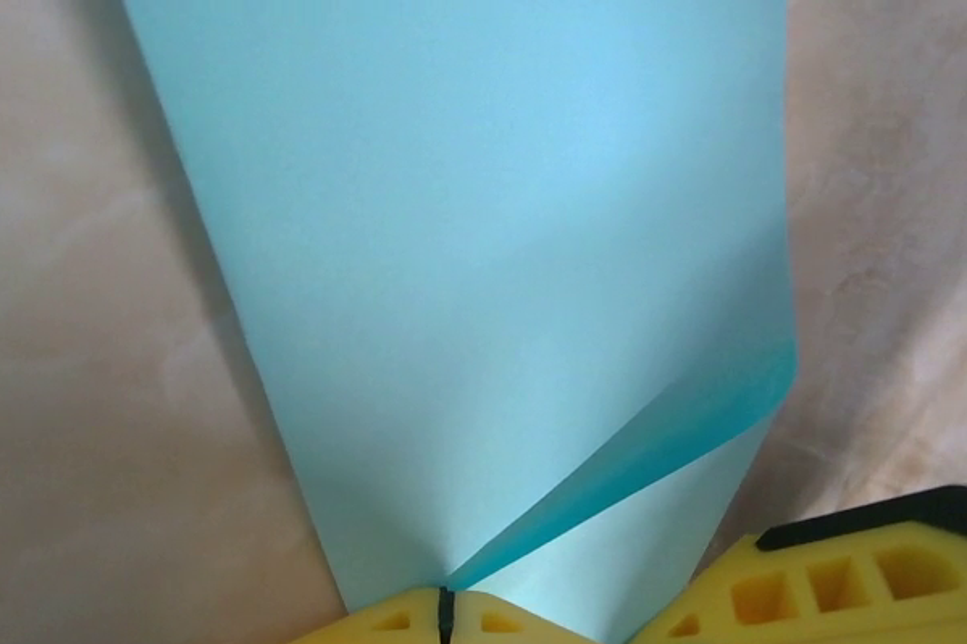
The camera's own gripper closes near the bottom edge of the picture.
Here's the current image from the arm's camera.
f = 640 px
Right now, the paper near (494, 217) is 58 millimetres from the gripper tips.
